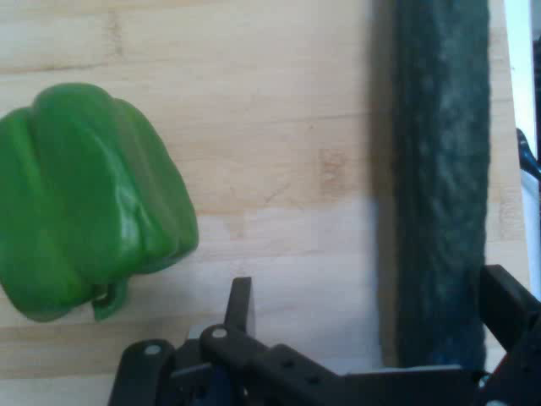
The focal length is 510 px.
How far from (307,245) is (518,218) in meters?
0.097

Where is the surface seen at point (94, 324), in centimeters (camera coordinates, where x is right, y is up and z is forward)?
(-8.3, -5.7, 24.1)

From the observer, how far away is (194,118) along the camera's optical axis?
0.242 meters

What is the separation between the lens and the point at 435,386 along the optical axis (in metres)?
0.106

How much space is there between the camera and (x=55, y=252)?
0.179 m

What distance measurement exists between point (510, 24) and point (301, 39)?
98 mm

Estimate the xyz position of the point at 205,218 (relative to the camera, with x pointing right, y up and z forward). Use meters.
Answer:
(-0.031, -0.008, 0.241)

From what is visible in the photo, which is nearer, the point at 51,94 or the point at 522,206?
the point at 51,94

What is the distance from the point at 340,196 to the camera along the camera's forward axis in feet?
0.783

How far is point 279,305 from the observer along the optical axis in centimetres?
23.9

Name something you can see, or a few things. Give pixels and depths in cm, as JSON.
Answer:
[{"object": "bell pepper", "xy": [89, 198], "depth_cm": 18.0}, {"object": "cucumber", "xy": [442, 185], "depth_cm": 19.3}, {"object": "cutting board", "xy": [279, 128], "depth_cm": 24.0}]

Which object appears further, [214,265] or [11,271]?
[214,265]

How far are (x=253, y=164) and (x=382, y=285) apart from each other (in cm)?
8.2

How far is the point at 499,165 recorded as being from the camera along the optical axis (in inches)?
9.31

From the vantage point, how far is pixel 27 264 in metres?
0.179

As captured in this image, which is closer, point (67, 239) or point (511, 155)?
point (67, 239)

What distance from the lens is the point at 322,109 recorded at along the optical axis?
0.240 metres

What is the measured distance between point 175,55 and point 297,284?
12.3 cm
